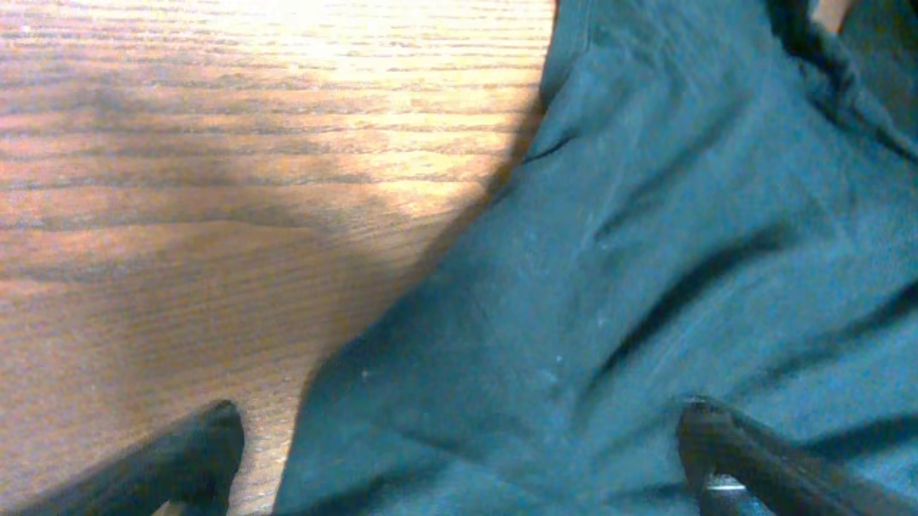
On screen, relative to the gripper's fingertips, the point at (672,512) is lower.
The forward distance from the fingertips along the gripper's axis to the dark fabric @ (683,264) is 16 cm.
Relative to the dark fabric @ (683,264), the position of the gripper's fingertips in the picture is lower.
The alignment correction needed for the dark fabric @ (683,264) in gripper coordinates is 12 cm right and 4 cm down.
